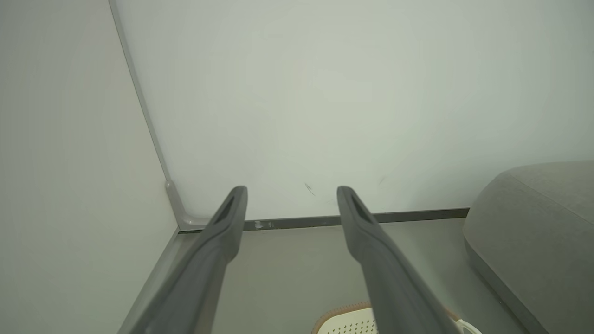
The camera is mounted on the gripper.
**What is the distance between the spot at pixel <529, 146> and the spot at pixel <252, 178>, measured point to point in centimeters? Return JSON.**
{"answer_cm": 103.7}

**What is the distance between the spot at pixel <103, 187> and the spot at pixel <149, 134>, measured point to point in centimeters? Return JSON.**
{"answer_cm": 26.6}

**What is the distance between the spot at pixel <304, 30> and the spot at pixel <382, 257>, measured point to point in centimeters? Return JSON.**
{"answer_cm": 71.5}

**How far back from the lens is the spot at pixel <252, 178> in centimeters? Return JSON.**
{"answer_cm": 85.9}

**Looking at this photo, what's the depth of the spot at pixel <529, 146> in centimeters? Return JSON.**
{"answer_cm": 78.6}

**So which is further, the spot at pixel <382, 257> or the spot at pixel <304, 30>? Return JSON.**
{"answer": "spot at pixel <304, 30>"}

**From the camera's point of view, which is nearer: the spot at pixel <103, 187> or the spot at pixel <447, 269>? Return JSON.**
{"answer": "spot at pixel <103, 187>"}

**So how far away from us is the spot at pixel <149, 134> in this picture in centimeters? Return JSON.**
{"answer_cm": 75.4}

